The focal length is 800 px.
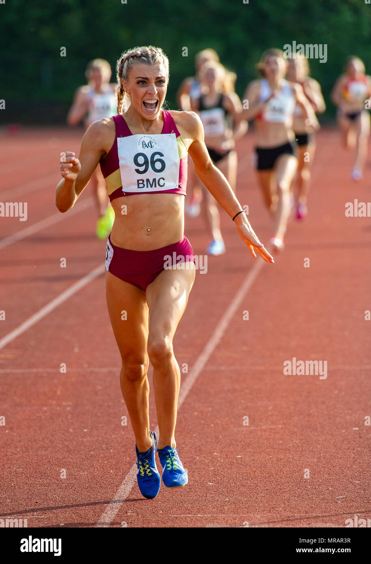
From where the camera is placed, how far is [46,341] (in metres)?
6.84

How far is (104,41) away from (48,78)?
11.9ft

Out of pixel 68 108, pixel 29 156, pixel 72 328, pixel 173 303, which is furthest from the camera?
pixel 68 108

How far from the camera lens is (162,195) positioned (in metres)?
3.74

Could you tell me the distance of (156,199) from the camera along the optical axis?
3727 mm

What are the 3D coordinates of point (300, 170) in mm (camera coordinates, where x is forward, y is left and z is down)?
(12172, -1737, -1688)

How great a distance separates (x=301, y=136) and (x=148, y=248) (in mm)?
8589

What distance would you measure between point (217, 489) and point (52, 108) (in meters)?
36.7

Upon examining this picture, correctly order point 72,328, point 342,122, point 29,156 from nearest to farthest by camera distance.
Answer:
1. point 72,328
2. point 342,122
3. point 29,156

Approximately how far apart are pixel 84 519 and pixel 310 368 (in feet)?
8.95

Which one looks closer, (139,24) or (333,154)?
(333,154)

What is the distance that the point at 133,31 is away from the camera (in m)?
42.7

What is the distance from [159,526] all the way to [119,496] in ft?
1.34

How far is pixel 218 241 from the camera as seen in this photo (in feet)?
33.4

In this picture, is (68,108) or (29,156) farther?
(68,108)

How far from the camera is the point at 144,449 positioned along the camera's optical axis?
3.87 metres

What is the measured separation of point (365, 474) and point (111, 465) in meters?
1.34

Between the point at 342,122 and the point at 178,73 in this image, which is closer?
the point at 342,122

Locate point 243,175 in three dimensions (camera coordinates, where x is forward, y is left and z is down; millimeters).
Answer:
(20609, -1484, -2723)

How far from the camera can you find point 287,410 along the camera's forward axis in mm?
5133

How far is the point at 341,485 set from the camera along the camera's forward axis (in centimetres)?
394

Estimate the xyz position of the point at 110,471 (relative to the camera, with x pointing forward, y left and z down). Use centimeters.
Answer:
(423, 39, 100)

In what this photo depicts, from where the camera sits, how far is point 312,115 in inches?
407
